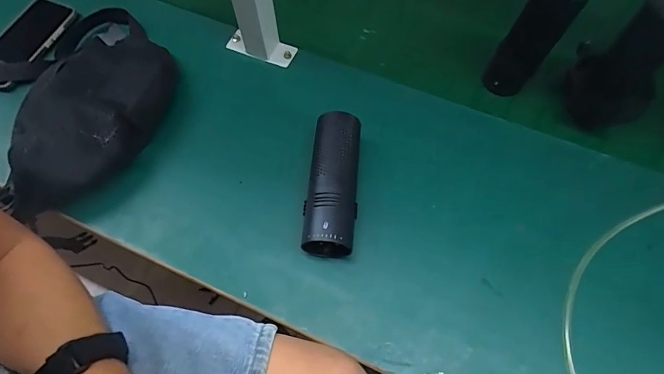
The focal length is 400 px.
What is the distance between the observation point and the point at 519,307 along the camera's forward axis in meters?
0.43

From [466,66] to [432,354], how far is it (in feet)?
2.46

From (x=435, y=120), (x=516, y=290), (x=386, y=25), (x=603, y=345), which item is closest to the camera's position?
(x=603, y=345)

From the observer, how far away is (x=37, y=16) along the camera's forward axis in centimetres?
61.9

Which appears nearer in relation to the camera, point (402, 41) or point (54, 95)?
point (54, 95)

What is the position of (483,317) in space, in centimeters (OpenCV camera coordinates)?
(16.3, 14.0, 43.2)

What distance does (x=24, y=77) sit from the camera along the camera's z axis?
0.56 m

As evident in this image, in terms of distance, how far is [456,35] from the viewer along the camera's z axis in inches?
33.64

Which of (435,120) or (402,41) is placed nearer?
(435,120)

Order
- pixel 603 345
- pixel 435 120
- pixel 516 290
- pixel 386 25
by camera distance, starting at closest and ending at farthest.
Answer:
pixel 603 345
pixel 516 290
pixel 435 120
pixel 386 25

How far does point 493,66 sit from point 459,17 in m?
0.30

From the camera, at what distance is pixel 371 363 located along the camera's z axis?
40.4 centimetres

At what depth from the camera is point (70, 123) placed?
46.8 cm

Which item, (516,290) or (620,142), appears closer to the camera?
(516,290)

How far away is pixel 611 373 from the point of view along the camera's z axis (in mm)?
384

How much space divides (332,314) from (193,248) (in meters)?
0.18

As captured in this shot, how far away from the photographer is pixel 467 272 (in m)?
0.45

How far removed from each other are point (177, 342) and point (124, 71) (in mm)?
344

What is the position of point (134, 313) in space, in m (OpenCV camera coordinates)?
(-0.186, 0.119, 0.378)

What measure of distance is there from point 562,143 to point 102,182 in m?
0.56

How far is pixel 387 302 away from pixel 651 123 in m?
0.41

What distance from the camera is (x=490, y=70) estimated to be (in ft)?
1.78

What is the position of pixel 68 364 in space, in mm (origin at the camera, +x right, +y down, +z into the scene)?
(-194, 130, 294)
